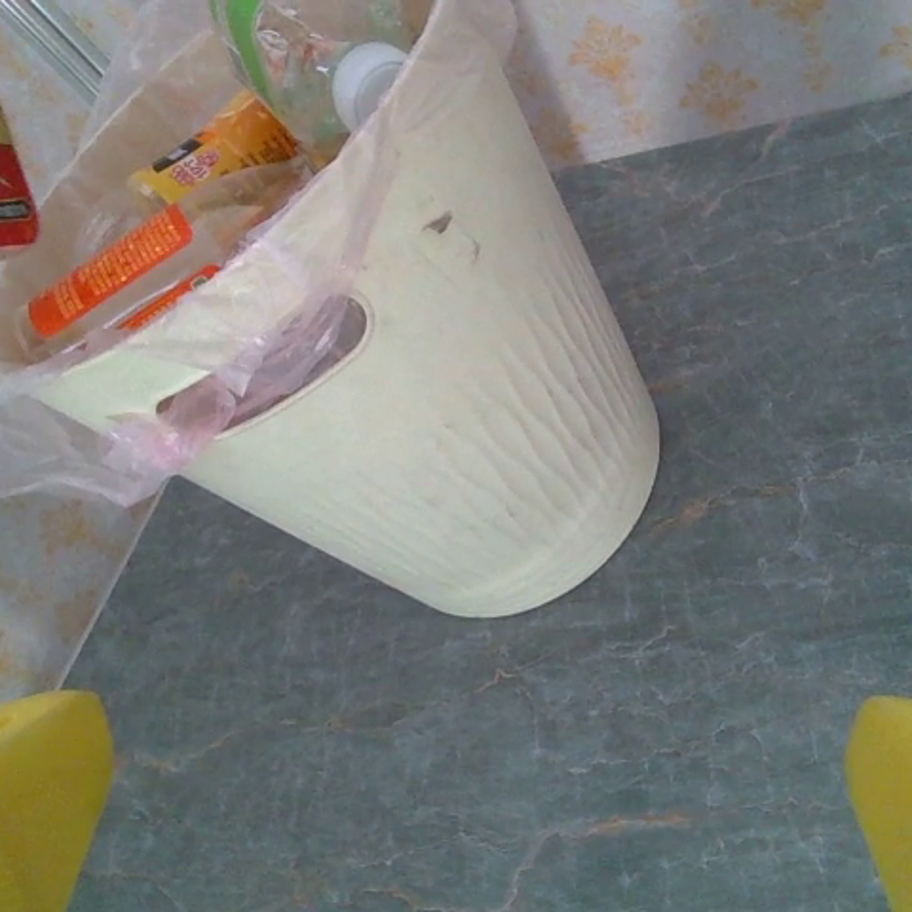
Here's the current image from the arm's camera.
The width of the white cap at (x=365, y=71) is 2.8 cm.
